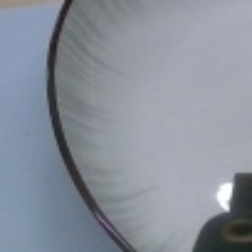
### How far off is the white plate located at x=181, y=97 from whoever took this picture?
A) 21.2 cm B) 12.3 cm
A

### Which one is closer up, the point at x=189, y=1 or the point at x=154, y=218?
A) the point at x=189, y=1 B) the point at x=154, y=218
B

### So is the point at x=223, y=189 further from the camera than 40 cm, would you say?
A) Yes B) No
B

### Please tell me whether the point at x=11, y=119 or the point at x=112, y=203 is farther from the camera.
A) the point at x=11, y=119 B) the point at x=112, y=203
A

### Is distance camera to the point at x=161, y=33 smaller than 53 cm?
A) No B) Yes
B

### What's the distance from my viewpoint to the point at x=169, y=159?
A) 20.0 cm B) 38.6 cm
A

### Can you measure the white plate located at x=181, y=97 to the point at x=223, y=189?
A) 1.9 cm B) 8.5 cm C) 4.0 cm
C

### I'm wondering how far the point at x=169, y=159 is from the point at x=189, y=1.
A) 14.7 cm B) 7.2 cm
B

